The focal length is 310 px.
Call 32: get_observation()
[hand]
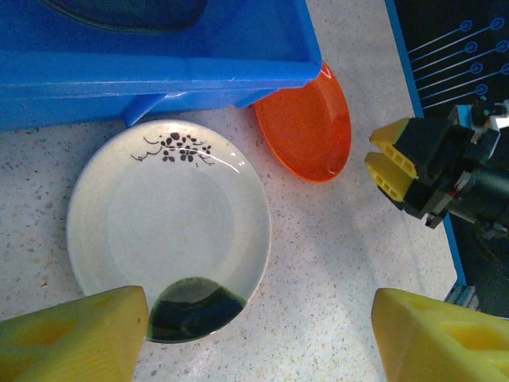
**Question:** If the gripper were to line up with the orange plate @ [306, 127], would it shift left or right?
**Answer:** right

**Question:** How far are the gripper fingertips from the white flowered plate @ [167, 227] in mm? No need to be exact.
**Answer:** 145

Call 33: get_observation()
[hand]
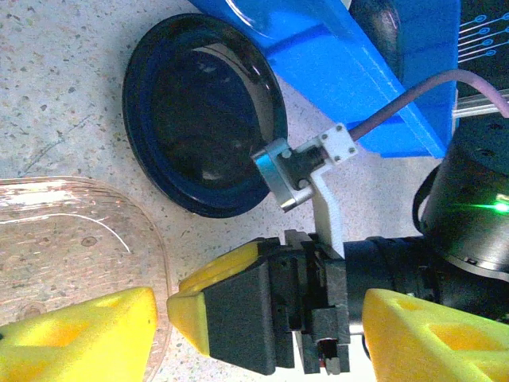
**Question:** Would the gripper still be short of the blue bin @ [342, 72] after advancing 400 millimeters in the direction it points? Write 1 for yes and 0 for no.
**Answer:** 0

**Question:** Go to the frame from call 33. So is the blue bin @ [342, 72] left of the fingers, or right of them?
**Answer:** right

